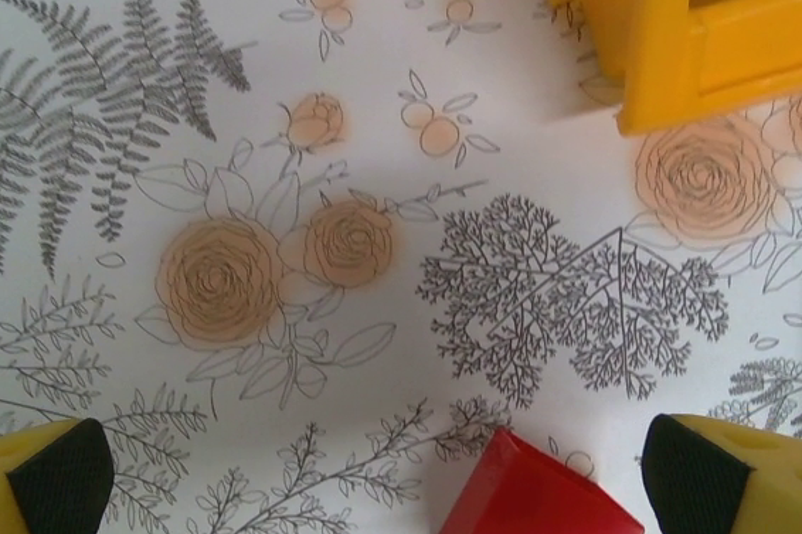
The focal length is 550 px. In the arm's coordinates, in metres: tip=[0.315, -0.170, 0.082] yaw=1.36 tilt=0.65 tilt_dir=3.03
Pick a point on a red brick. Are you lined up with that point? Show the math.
Red brick: pixel (537, 521)
Where the gripper would land if lowered straight down: (392, 405)
Error right in the picture ≈ 0.035 m
Error up in the picture ≈ -0.024 m
Picture right, in the arm's axes = (cos(yaw), sin(yaw)) = (cos(1.36), sin(1.36)) = (0.209, 0.978)
Picture up, in the arm's axes = (-sin(yaw), cos(yaw)) = (-0.978, 0.209)
Move = error right × picture right + error up × picture up = 0.035 × (0.209, 0.978) + (-0.024) × (-0.978, 0.209) = (0.031, 0.029) m
Goal = tip + move = (0.315, -0.170) + (0.031, 0.029) = (0.346, -0.141) m
Length of the move = √(0.031² + 0.029²) = 0.042 m
Lined up (within 0.02 m)? 0.042 ≥ 0.02, so no
